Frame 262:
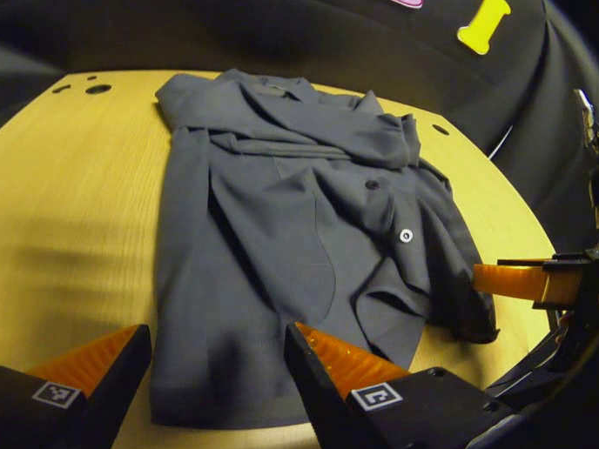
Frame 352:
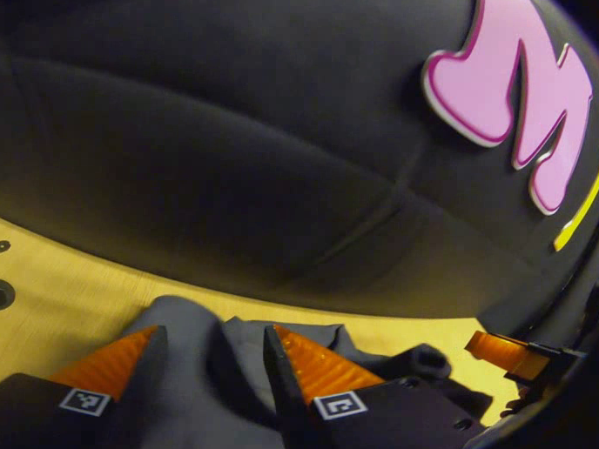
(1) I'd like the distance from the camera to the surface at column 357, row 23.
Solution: 11.7 centimetres
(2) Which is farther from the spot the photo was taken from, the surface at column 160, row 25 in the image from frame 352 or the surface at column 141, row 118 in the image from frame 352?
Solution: The surface at column 141, row 118 in the image from frame 352
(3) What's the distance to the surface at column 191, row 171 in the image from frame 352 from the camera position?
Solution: 17.5 centimetres
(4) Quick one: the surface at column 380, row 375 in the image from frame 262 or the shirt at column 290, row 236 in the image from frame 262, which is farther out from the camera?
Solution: The shirt at column 290, row 236 in the image from frame 262
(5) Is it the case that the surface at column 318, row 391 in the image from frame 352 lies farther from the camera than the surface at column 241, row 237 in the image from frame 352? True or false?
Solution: False
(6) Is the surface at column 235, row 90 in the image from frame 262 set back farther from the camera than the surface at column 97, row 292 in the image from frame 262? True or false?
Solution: True
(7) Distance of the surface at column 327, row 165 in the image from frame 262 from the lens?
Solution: 32.1 centimetres
